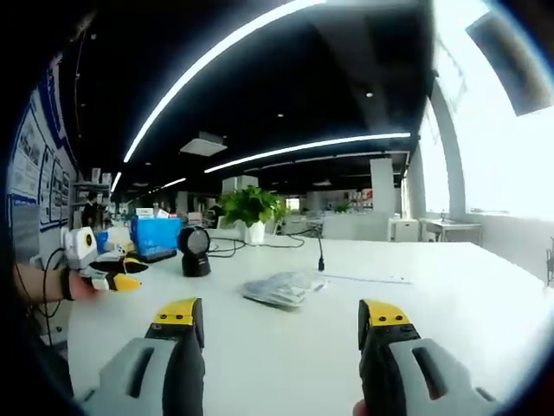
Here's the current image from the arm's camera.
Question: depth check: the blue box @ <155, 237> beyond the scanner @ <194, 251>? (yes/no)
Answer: Yes.

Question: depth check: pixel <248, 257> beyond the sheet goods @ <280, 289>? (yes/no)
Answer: Yes.

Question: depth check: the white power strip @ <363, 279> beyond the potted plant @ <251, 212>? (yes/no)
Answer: No.

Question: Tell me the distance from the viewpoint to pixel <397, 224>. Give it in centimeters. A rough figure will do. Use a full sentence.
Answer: Pixel <397, 224> sits 256 centimeters from the camera.

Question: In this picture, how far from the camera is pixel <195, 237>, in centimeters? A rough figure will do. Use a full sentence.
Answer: The distance between the lens and pixel <195, 237> is 44 centimeters.

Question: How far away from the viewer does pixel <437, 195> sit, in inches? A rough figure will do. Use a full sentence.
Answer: The camera is separated from pixel <437, 195> by 92 inches.

